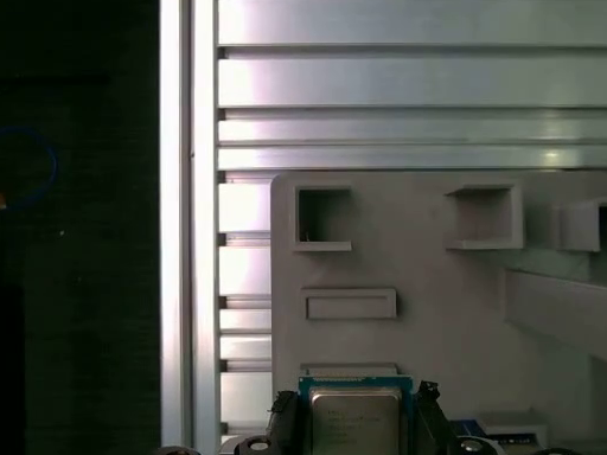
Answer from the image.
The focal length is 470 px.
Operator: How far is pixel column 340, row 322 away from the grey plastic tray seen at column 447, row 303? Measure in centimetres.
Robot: 6.7 cm
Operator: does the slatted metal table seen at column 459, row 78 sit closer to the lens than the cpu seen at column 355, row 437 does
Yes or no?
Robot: No
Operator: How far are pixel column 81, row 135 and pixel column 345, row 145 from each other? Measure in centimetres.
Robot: 105.8 cm
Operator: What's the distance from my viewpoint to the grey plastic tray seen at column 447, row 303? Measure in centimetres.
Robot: 28.8 cm
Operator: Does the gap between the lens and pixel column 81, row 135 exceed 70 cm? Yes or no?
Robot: Yes
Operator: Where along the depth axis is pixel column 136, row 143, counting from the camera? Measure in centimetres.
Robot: 116.5 cm
